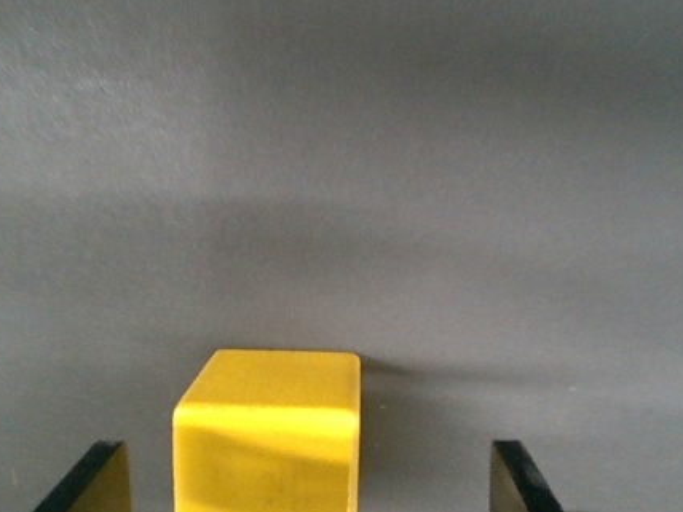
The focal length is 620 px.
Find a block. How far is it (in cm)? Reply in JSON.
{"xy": [267, 418], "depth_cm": 15.8}
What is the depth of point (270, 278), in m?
0.207
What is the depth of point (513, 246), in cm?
20.4
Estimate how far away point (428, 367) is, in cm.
21.0
